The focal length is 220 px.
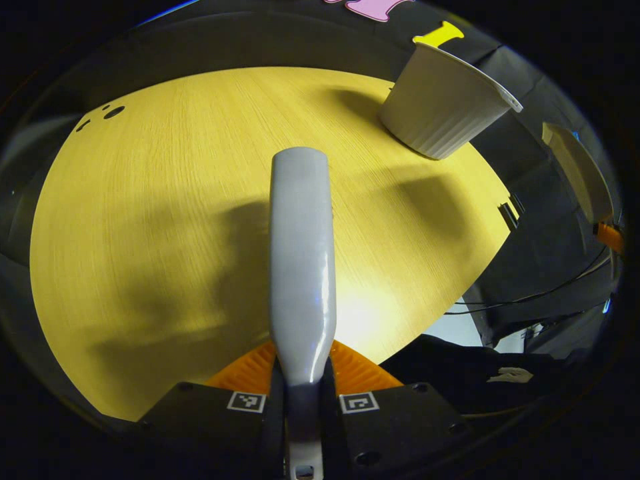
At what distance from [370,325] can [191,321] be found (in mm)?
178

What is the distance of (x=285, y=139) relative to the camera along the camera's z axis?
0.263 m

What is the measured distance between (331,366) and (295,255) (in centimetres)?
7.1

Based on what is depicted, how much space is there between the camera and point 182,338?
147 millimetres

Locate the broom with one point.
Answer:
(303, 253)

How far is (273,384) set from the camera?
77mm

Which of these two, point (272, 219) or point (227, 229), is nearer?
point (272, 219)

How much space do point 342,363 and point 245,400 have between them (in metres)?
0.058

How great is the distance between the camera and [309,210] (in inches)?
4.29

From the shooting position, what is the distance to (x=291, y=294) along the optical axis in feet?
0.312

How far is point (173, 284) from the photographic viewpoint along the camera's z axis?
163 millimetres

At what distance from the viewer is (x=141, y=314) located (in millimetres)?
140

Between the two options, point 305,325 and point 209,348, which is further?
point 209,348

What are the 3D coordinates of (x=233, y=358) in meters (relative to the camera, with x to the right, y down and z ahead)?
(-0.077, 0.123, 0.154)

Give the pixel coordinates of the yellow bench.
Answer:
(158, 200)

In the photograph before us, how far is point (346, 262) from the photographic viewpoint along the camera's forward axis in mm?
220

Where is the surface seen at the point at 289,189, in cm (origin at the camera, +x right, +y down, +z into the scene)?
(-1.6, -3.1, 11.2)

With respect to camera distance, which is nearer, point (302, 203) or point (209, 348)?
point (302, 203)

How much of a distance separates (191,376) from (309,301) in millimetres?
166
